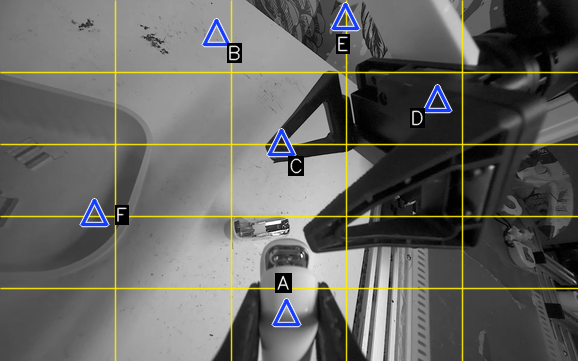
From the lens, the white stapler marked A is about 7 centimetres away.
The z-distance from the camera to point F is 23 centimetres.
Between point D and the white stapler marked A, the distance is 10 centimetres.
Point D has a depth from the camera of 9 centimetres.
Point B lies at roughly 42 centimetres from the camera.
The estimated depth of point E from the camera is 51 centimetres.
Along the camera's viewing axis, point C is 17 centimetres out.
